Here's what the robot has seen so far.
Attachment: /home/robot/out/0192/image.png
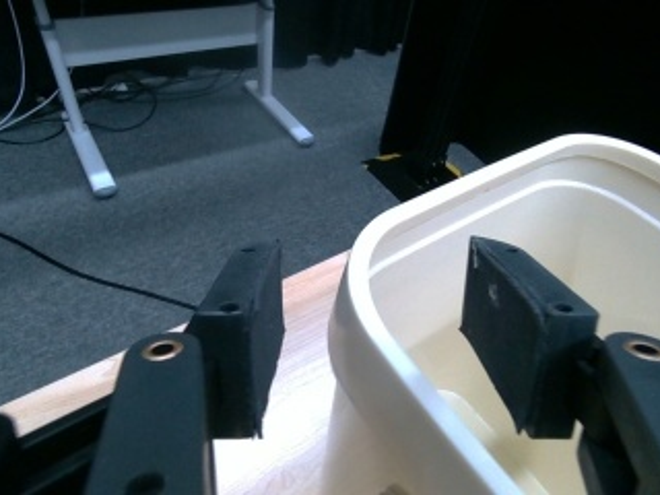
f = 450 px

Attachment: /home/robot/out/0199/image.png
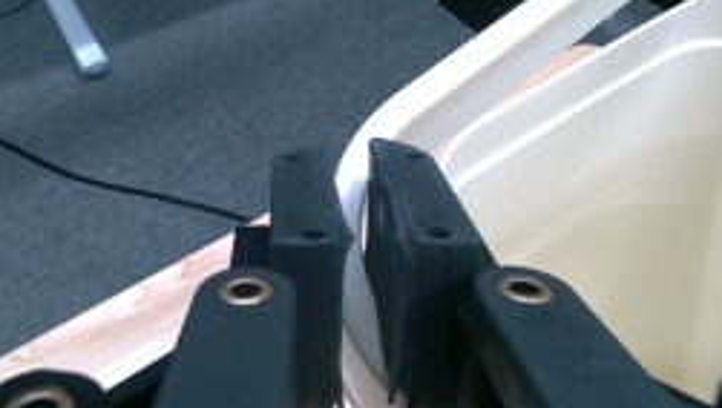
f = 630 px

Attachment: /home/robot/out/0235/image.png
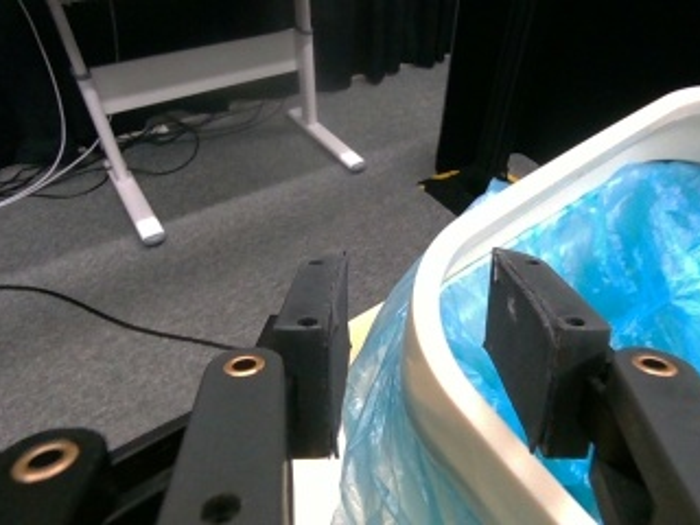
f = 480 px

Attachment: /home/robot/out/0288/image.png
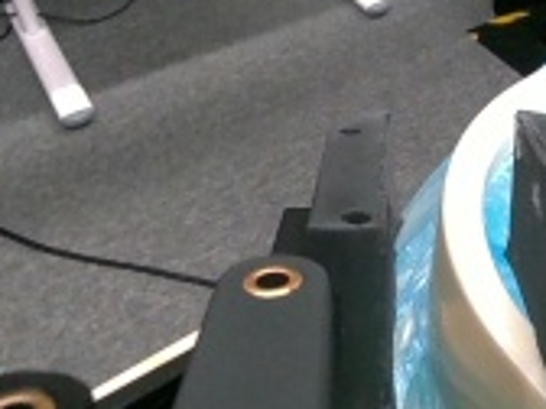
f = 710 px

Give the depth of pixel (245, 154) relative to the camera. 1.429m
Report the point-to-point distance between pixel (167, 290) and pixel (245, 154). 0.330m
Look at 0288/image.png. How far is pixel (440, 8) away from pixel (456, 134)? 0.465m
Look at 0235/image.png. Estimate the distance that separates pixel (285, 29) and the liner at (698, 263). 1.875m
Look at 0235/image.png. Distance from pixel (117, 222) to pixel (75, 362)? 0.527m
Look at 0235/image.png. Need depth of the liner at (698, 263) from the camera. 0.161m
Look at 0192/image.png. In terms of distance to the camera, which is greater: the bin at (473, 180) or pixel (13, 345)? pixel (13, 345)
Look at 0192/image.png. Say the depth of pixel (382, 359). 0.114m
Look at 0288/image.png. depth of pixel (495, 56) 1.561m
